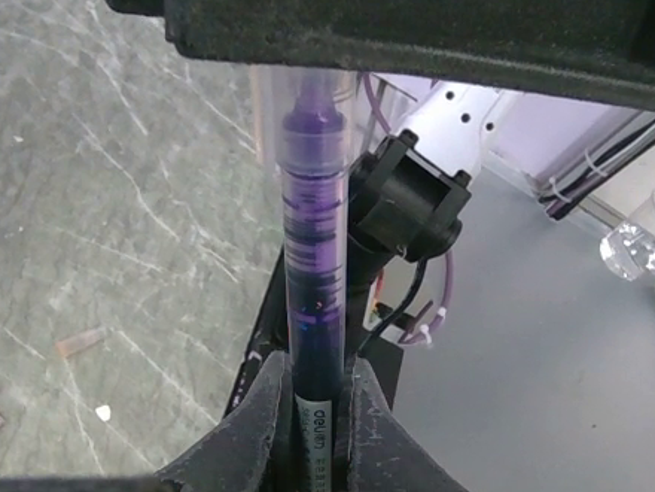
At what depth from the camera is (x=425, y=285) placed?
600 mm

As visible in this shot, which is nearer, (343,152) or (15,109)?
(343,152)

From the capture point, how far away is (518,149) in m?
0.781

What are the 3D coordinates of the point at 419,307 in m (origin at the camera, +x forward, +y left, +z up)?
(0.577, -0.083, -0.056)

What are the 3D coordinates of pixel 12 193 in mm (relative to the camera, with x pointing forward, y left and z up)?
(457, 218, 36)

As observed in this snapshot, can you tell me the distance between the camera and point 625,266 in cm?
78.0

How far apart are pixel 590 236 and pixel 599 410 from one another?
0.254 m

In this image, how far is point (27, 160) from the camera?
0.478 metres

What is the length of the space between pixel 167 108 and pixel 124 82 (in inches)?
1.58

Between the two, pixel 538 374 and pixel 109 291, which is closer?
pixel 109 291

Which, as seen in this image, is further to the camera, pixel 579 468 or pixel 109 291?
pixel 579 468

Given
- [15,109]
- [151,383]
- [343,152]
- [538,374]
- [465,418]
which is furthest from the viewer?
[538,374]

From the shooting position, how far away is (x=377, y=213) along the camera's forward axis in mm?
442

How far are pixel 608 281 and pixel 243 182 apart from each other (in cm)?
46.6

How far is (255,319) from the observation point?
49.2 centimetres

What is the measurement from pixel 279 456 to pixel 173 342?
14.77 inches

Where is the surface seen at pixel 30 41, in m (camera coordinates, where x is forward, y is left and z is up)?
(0.544, 0.241, 0.166)

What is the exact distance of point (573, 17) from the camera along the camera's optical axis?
87 millimetres

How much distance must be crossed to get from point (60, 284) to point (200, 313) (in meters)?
0.096

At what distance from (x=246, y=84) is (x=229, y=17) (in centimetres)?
59.7

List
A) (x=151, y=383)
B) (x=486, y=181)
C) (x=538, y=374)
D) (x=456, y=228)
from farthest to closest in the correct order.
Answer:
1. (x=486, y=181)
2. (x=538, y=374)
3. (x=456, y=228)
4. (x=151, y=383)

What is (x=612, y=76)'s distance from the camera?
0.088 m

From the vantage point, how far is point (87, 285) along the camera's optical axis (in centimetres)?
44.3
